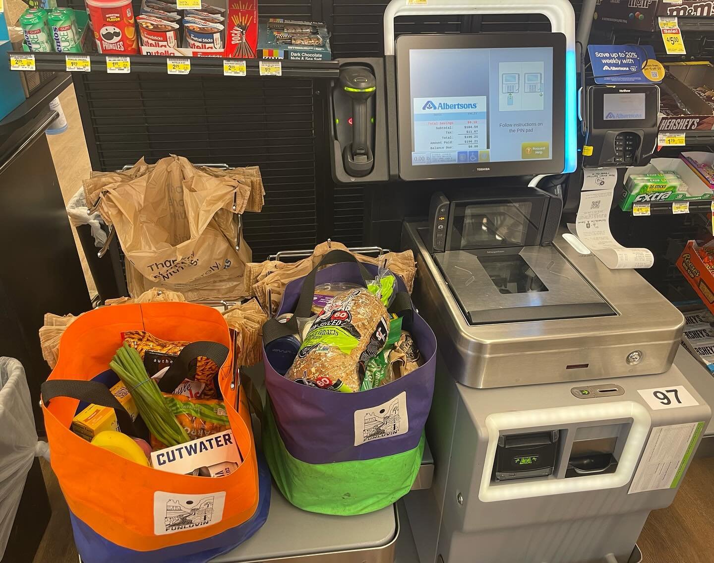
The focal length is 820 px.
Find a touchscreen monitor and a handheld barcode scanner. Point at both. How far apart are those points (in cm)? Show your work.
Touchscreen monitor: pixel (482, 105), depth ~ 162.4 cm
Handheld barcode scanner: pixel (360, 121), depth ~ 159.5 cm
Offset across the image ~ 24.4 cm
Depth offset = 162.4 - 159.5 = 2.9 cm
Distance = sqrt(offset across the image**2 + depth offset**2) = sqrt(24.4**2 + 2.9**2) = 24.6 cm
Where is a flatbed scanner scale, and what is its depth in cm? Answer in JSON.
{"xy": [548, 337], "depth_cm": 148.3}
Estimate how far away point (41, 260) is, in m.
1.90
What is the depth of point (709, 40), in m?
2.08
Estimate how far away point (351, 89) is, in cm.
156.4
